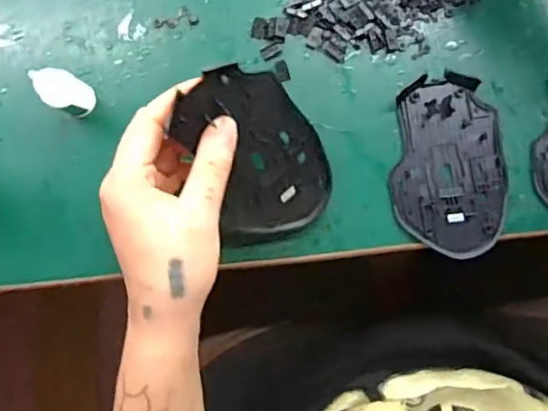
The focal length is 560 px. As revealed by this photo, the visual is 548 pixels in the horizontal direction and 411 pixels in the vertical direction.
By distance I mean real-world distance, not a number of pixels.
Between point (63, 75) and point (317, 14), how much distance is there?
0.168 meters

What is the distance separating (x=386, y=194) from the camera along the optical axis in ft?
1.212

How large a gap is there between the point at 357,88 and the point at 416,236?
4.09 inches

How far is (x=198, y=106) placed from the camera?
30.9 centimetres

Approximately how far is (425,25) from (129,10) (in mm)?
204

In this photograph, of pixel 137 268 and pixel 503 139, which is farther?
pixel 503 139

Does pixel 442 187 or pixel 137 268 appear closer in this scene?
pixel 137 268

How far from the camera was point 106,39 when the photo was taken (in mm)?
369

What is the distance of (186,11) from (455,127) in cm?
19.9

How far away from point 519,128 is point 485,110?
2.6 centimetres

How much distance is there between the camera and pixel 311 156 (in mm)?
345

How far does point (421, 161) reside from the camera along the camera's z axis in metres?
0.368

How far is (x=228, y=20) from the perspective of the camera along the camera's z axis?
0.371 m

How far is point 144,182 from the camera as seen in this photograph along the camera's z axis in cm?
30.7

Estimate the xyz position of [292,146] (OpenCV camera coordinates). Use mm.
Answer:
(12, -38, 338)

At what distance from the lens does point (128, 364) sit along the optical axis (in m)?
0.328

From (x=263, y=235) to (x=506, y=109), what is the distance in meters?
0.184

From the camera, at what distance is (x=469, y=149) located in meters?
0.368

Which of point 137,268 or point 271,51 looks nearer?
point 137,268

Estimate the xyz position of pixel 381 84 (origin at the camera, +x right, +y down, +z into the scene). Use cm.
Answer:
(7.3, -8.3, 36.8)

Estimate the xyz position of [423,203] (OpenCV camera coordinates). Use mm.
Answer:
(98, -4, 367)
